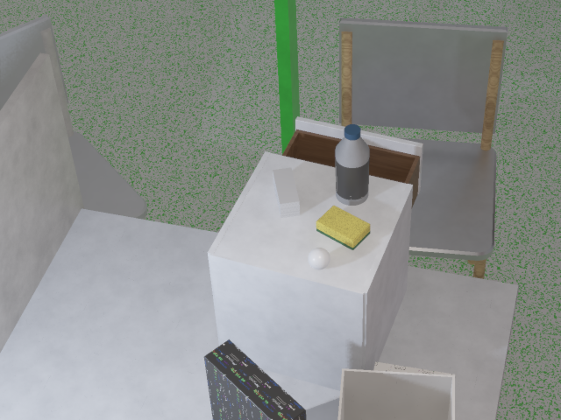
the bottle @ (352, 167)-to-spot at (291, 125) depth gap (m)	1.01
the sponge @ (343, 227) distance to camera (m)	2.07
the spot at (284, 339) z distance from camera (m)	2.16
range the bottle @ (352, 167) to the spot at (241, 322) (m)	0.37
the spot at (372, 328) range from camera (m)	2.12
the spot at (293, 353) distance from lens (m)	2.18
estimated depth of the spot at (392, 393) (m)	2.07
